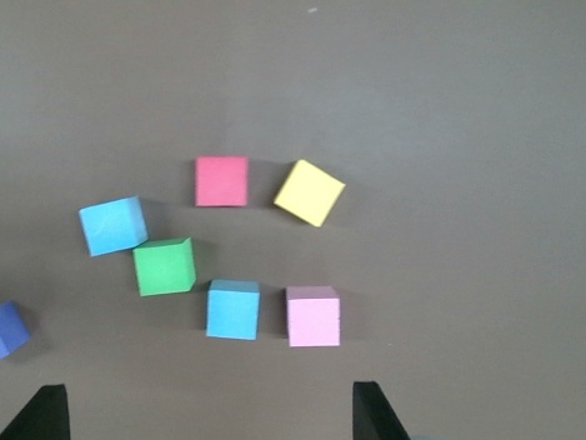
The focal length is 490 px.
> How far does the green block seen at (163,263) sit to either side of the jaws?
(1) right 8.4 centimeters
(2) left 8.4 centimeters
2
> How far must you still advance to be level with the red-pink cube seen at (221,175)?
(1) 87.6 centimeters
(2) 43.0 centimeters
2
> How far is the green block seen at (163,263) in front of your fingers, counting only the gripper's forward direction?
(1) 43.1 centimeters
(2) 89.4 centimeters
1
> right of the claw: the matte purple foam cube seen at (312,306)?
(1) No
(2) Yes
2
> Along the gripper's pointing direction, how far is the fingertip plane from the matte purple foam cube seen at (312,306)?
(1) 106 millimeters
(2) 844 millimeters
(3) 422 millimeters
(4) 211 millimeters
3
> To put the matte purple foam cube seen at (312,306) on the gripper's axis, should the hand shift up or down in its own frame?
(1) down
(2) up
1
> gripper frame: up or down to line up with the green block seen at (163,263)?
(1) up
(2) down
2
